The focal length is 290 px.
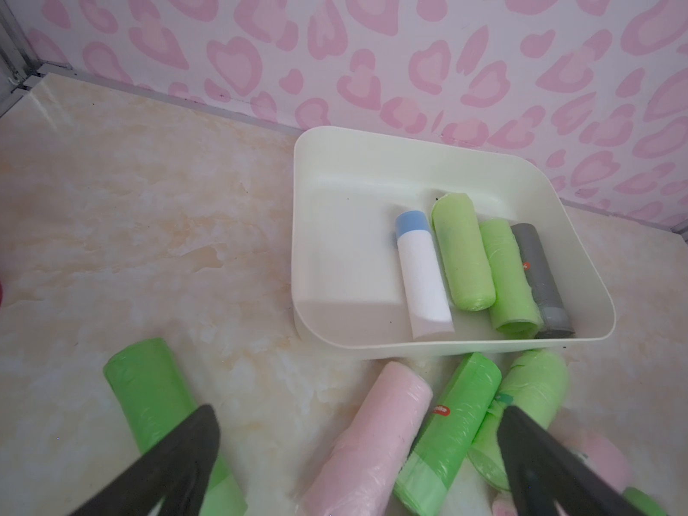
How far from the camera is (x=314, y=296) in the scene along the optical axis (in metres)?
0.326

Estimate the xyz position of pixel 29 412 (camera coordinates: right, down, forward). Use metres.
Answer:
(-0.244, 0.113, 0.237)

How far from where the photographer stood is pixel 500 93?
1.325ft

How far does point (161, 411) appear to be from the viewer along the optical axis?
0.722 feet

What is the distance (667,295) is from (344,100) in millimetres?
606

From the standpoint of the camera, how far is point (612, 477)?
25.3 cm

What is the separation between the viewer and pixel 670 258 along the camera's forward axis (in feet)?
1.654

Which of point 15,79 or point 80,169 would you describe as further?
point 15,79

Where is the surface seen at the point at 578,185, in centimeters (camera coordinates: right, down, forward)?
(44.0, -12.6, 51.7)

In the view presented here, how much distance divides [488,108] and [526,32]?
0.305 ft

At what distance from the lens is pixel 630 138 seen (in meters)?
0.436

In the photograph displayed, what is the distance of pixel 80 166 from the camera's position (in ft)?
1.141

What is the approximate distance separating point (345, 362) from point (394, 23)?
38.2 centimetres

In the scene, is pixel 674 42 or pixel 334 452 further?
pixel 674 42

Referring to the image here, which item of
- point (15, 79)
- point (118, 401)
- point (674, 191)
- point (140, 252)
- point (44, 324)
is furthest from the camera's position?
point (674, 191)

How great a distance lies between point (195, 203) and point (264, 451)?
26.3 cm

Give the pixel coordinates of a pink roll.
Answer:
[369, 442]

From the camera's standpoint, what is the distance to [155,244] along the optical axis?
322mm
